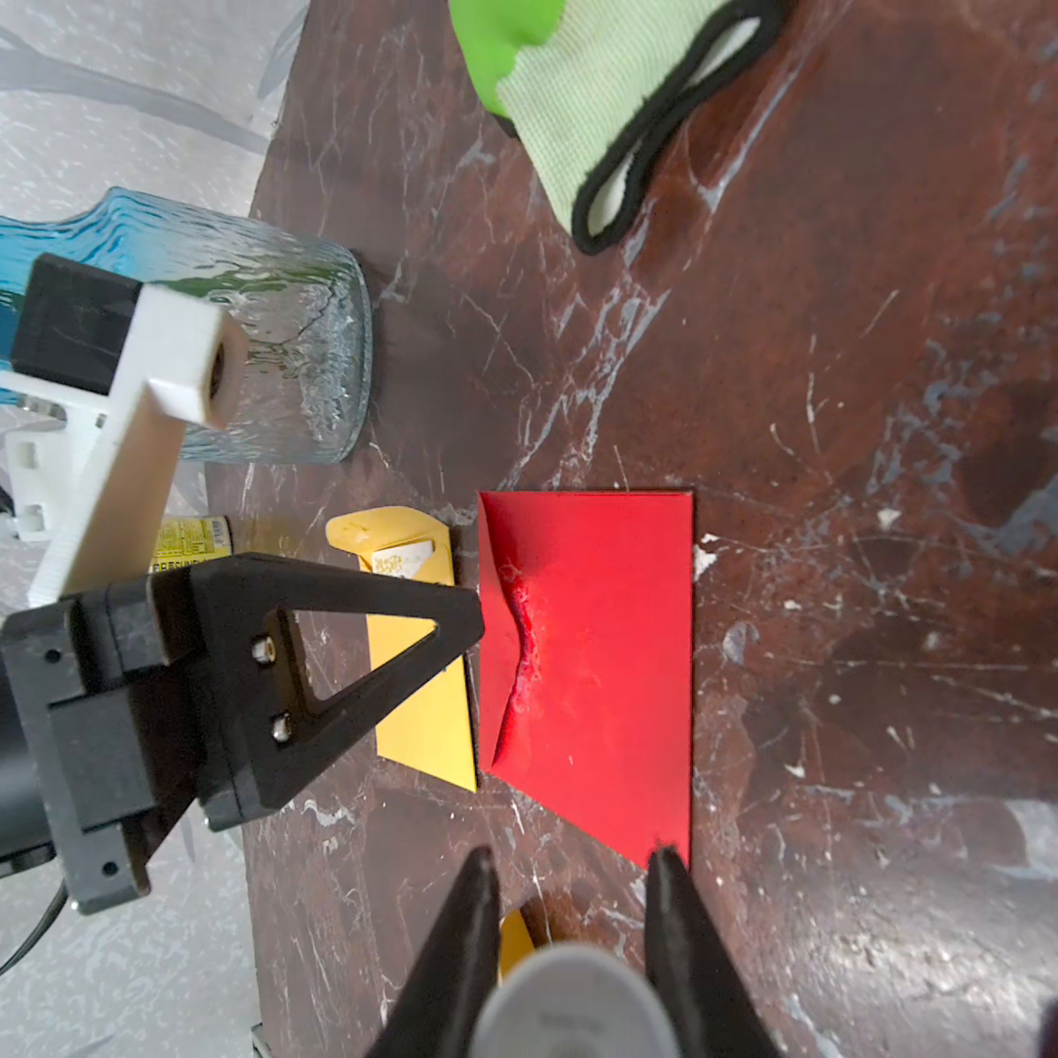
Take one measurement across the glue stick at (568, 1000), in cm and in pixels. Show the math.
Actual size: about 1.9 cm
Edges: (487, 1000), (659, 1000)
Size in the image = 659 - 487 = 172 px
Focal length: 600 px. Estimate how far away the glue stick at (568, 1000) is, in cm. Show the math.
Distance = focal length * actual size / size in the image = 600 * 1.9 / 172 = 6.6 cm
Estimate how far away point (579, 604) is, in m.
0.20
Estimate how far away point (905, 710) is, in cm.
12.7
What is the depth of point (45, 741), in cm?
12.7
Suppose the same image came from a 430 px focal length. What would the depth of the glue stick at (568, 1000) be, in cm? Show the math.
Distance = focal length * actual size / size in the image = 430 * 1.9 / 172 = 4.8 cm
